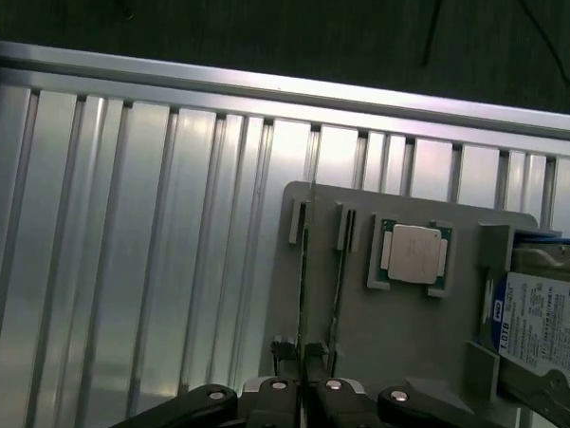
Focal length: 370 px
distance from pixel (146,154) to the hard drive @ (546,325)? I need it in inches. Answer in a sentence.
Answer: Measured in 3D, the distance from pixel (146,154) to the hard drive @ (546,325) is 12.1 inches.
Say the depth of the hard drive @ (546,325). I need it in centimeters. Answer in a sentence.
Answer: Measured from the camera, the hard drive @ (546,325) is 22.1 centimeters away.
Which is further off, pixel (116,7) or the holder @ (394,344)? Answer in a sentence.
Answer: Between the holder @ (394,344) and pixel (116,7), the one that lies farther from the camera is pixel (116,7).
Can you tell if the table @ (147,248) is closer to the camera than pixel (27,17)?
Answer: yes
